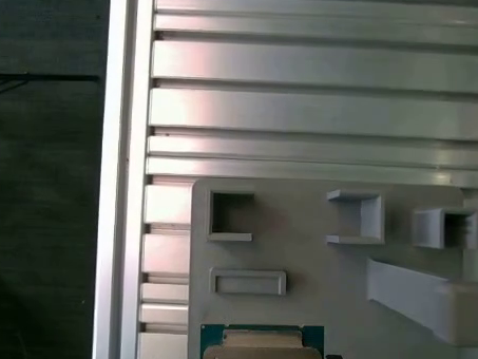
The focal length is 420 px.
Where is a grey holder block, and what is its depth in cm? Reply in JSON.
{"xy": [463, 313], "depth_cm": 19.3}
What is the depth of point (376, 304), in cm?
33.2
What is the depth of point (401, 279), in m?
0.271
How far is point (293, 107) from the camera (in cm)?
34.3
